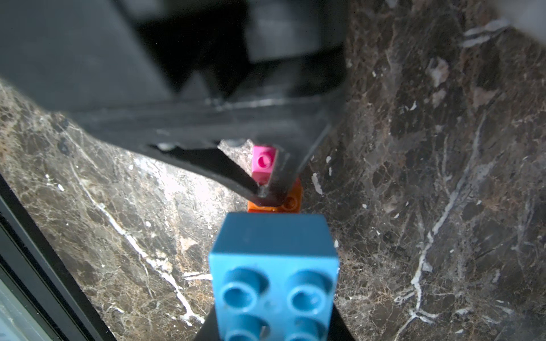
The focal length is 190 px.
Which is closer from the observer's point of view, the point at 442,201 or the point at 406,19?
the point at 406,19

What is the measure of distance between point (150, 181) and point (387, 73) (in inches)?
7.33

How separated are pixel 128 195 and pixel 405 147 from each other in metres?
0.220

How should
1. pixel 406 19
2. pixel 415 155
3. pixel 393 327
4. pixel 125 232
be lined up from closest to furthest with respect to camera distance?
pixel 406 19 → pixel 415 155 → pixel 125 232 → pixel 393 327

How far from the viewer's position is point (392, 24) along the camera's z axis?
11.5cm

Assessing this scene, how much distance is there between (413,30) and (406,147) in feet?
0.227

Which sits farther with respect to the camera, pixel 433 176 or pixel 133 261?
pixel 133 261

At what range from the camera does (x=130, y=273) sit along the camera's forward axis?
0.612 ft

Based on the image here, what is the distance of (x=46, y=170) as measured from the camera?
0.494 ft

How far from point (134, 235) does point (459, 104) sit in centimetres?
27.2

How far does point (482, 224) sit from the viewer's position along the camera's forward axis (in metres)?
0.163

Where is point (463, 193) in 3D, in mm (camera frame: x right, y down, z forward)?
(155, 14, 153)

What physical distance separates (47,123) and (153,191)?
8.3 centimetres

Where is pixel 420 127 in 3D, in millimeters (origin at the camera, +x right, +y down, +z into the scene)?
(107, -32, 136)

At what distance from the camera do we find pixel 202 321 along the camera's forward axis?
0.208 m

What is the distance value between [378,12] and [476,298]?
26.3 cm

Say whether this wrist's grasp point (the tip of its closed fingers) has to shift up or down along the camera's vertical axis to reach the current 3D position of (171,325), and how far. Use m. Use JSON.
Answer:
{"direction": "down", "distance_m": 0.104}

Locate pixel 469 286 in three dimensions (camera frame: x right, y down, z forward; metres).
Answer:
(0.196, 0.102, 0.187)

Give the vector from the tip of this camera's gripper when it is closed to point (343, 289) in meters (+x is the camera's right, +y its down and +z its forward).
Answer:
(0.072, 0.055, 0.095)

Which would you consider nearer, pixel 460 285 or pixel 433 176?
pixel 433 176

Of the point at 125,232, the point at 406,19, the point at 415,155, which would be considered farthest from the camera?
the point at 125,232

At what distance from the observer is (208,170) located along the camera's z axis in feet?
0.239

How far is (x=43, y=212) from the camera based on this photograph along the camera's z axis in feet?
0.538

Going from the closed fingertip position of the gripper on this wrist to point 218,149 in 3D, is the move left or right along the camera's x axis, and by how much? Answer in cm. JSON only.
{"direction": "left", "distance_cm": 2.2}

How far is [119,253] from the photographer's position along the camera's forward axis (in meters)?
0.178

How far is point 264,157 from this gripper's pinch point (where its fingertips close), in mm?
67

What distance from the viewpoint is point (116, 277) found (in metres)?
0.189
